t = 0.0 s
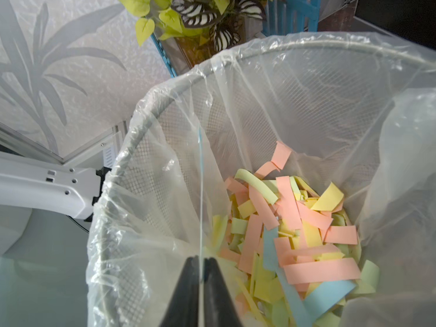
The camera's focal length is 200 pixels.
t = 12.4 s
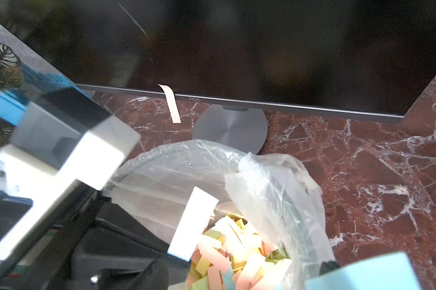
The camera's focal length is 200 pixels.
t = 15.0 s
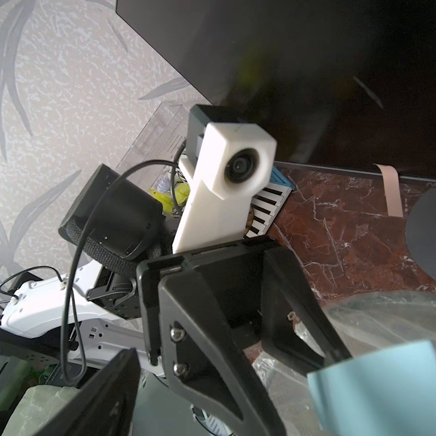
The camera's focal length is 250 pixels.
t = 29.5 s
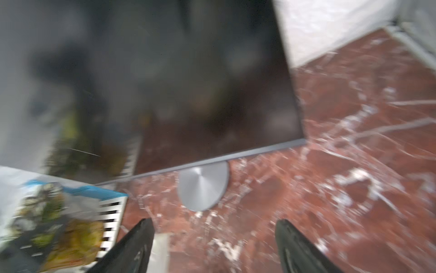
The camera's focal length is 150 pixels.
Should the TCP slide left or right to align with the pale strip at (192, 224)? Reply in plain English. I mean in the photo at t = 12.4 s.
The side of the gripper that the pale strip at (192, 224) is on is the left.
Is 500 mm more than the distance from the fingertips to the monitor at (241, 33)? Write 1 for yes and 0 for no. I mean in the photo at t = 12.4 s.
1
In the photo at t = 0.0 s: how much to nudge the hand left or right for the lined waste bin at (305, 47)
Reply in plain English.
In the left-right direction, the lined waste bin at (305, 47) is displaced from the claw by 83 mm to the right.
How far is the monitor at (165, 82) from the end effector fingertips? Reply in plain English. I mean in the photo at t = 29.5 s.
The monitor at (165, 82) is located 119 mm from the end effector's fingertips.
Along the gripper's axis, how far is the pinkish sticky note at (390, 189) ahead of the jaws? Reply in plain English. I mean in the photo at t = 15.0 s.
The remaining forward travel before the fingers are even with the pinkish sticky note at (390, 189) is 230 mm.
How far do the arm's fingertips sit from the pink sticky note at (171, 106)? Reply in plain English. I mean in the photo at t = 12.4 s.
Distance from the fingertips to the pink sticky note at (171, 106): 337 mm.
